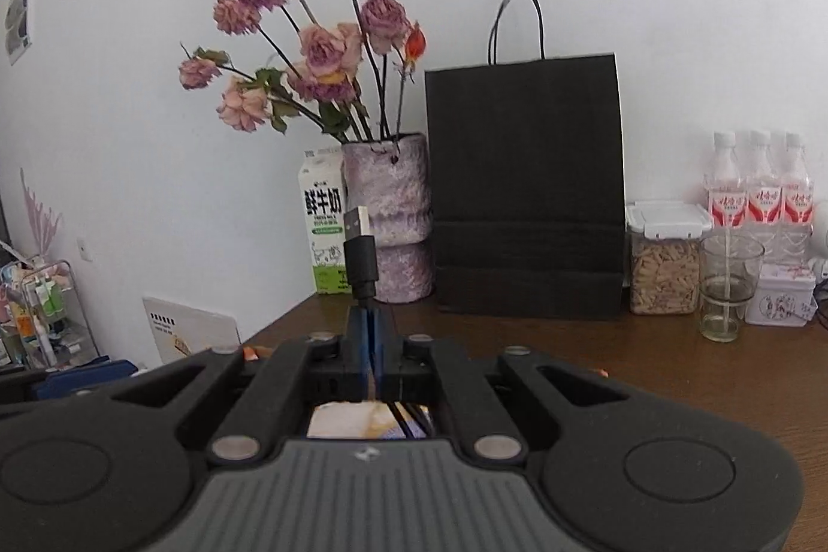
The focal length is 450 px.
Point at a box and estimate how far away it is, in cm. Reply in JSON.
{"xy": [319, 177], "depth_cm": 68.9}
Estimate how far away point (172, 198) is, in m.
1.05
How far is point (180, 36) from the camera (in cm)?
90.6
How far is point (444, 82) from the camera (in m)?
0.56
